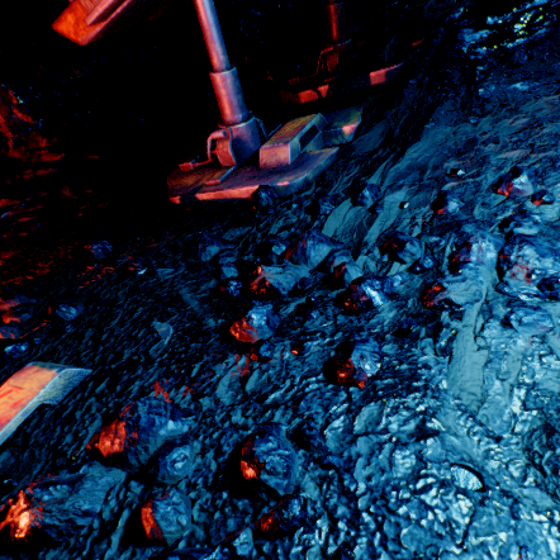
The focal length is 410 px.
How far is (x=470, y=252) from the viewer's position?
202 cm

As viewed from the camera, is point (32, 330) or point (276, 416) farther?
point (32, 330)

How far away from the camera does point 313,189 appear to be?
3.43m

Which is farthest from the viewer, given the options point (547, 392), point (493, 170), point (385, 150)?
point (385, 150)

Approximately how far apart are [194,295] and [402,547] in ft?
6.27

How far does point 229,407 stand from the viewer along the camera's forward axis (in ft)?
5.62

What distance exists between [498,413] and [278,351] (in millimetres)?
975

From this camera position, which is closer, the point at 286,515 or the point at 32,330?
the point at 286,515

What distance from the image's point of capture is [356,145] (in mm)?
3995

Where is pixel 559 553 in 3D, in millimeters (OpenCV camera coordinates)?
(755, 737, 985)

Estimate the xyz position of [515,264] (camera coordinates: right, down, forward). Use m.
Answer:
(1.14, -0.07, 1.87)

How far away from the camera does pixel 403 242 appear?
226 cm

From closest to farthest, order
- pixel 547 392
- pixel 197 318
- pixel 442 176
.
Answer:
pixel 547 392 < pixel 197 318 < pixel 442 176

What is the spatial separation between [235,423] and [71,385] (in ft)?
3.26

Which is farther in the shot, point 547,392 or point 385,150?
point 385,150

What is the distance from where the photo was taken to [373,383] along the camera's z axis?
5.22 ft

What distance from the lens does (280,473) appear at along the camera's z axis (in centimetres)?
131

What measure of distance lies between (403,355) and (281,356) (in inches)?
22.0

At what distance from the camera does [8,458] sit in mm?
1837

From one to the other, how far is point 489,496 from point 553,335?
764 mm

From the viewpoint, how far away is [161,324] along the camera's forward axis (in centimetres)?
237

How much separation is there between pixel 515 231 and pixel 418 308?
0.73 m

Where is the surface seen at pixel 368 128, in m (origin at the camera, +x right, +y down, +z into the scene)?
(0.93, -1.55, 4.25)
